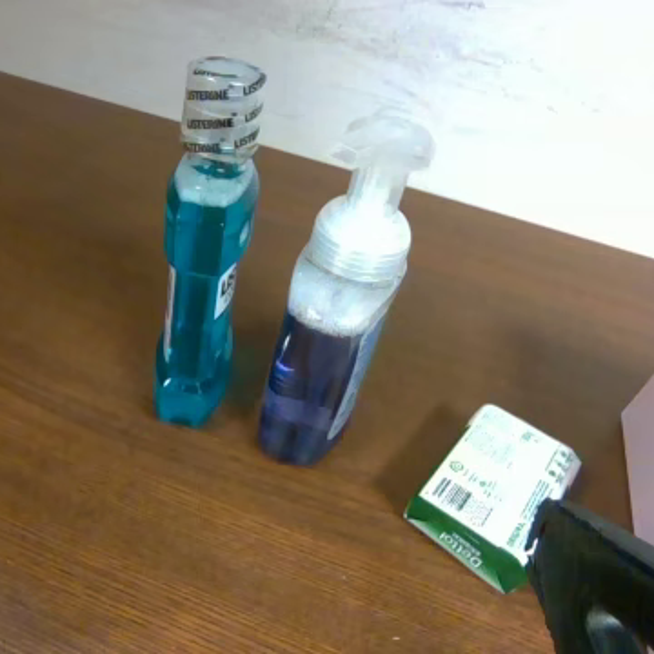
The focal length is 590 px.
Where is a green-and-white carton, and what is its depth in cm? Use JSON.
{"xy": [505, 469], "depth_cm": 28.8}
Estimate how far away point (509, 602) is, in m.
0.263
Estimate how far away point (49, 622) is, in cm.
22.6
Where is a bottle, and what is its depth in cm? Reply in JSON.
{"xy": [353, 260], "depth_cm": 23.5}
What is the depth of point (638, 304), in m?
0.486
